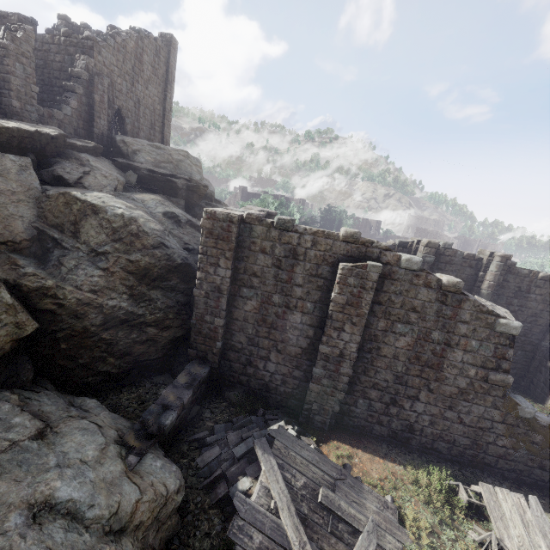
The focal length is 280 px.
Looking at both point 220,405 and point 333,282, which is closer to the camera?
point 333,282

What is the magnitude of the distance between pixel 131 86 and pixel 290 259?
21.6m

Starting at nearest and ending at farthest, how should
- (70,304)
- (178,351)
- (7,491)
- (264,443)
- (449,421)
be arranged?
(7,491), (264,443), (70,304), (449,421), (178,351)

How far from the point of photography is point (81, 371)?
9914mm

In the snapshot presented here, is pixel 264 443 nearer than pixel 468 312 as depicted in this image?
Yes

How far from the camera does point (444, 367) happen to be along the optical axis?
9742 millimetres

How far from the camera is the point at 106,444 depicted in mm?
6742

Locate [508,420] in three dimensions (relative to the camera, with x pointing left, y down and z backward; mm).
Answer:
(-8279, 5169, -9758)

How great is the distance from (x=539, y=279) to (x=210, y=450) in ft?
67.8

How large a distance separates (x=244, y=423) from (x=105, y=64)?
77.0 ft

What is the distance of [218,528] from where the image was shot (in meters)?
6.67

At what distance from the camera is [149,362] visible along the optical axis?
452 inches

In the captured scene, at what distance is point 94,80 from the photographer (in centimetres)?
1730

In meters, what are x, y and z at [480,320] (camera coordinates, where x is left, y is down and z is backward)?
(-6.87, 1.51, -9.18)

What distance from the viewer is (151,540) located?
5.71m

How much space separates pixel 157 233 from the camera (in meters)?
10.8

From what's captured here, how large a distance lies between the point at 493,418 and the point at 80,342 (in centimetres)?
1491

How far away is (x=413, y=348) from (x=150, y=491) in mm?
8812

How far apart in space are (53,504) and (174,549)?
2819 millimetres

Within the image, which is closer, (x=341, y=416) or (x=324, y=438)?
(x=324, y=438)

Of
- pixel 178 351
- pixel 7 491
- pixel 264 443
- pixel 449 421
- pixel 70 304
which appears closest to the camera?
pixel 7 491

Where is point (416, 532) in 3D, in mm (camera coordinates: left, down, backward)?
(-3878, 7060, -7543)

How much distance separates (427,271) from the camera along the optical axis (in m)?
9.12
